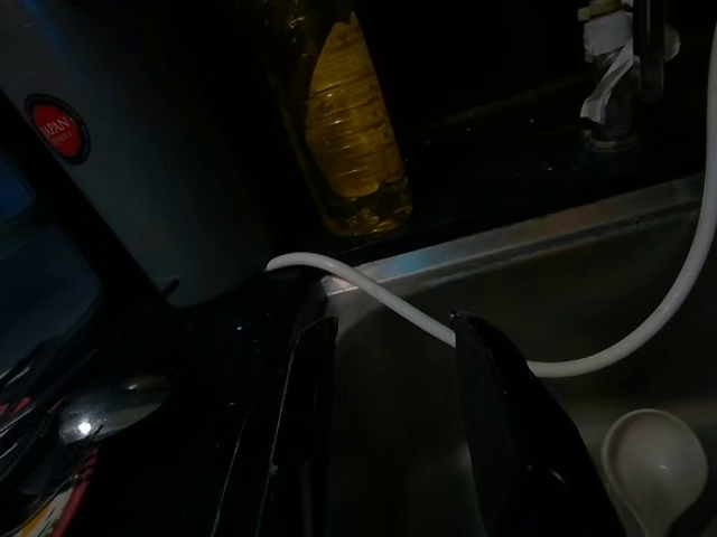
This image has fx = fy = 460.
the depth at the spot at [59, 142]?
1. 0.296 m
2. 0.556 m

1

how far between the white plastic ladle at [655, 463] and the spot at [177, 116]
1. 0.445 m
2. 0.659 m
3. 0.977 m
4. 0.301 m

1

Give me the depth of the white plastic ladle at [655, 463].
1. 0.089 m
2. 0.355 m
3. 0.178 m
4. 0.709 m

2

Find the depth of the spot at [673, 233].
1. 0.475 m
2. 0.311 m
3. 0.726 m

2

Is the spot at [595, 251] nearer than 0.7 m to the camera or not?
1. Yes
2. No

1

From the camera, how far is the spot at [696, 178]?
1. 0.555 m
2. 0.308 m

2

